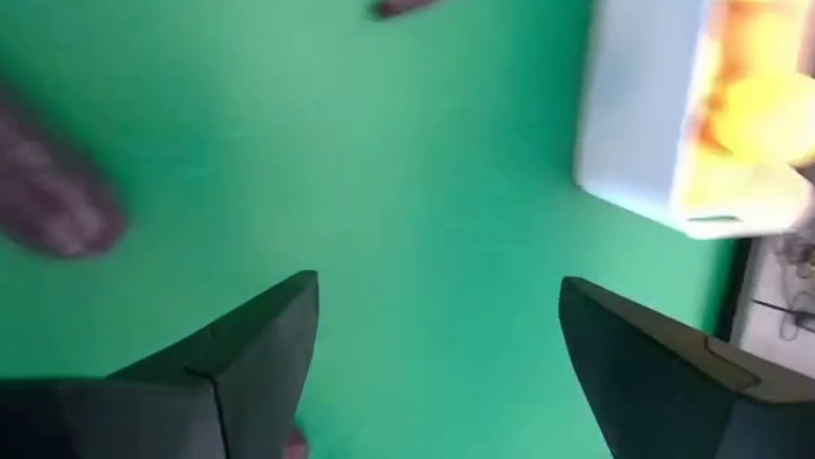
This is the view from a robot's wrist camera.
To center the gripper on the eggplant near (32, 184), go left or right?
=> left
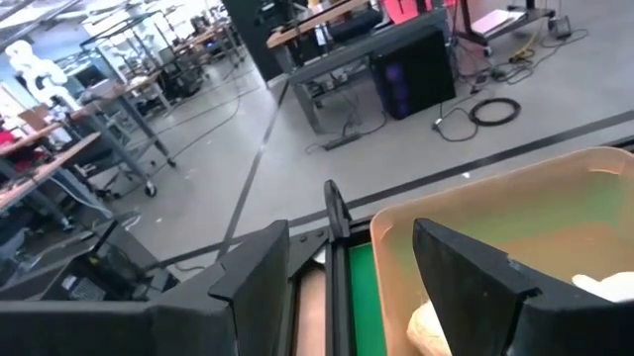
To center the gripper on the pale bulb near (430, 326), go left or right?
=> right
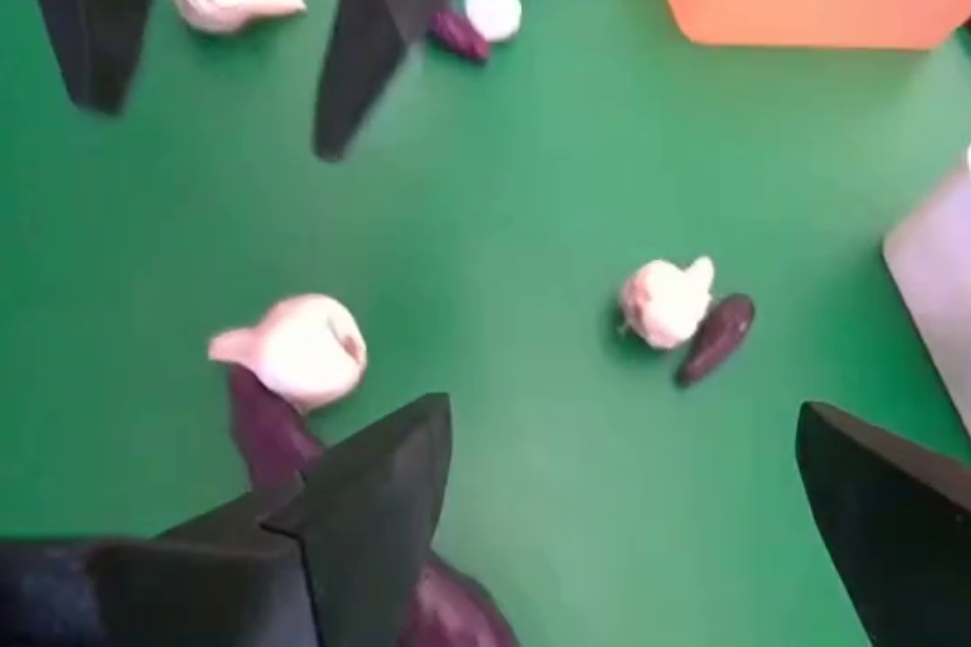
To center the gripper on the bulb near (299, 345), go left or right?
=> left
